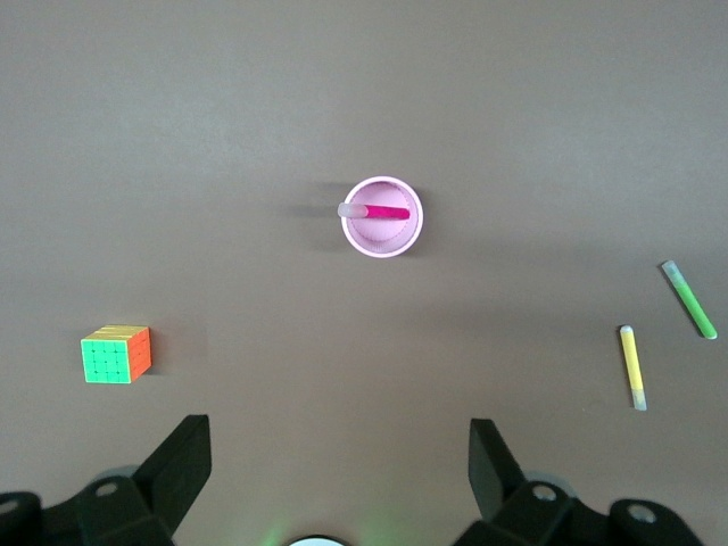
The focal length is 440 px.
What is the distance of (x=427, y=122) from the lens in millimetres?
560

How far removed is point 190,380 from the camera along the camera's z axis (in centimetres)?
63.3

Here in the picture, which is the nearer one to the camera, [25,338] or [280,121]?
[280,121]

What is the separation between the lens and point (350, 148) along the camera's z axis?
56.7cm

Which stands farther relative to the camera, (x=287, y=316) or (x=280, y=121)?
(x=287, y=316)

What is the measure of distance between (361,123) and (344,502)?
55.6 cm

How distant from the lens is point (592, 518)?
0.10m

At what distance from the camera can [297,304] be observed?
61.0 centimetres

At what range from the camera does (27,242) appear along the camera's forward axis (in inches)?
23.21

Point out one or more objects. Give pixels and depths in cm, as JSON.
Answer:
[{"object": "pink marker", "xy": [383, 211], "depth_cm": 52.1}]

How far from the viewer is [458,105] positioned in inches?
21.86

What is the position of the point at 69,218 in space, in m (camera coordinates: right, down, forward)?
(-0.397, -0.079, 0.583)

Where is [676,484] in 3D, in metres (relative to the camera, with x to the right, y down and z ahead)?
(0.476, 0.317, 0.672)

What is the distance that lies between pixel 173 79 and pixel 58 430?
532 mm

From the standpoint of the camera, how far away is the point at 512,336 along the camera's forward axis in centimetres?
62.1

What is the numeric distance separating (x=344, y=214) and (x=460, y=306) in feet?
0.76

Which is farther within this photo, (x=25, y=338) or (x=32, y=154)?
(x=25, y=338)

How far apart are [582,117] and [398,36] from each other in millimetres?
255
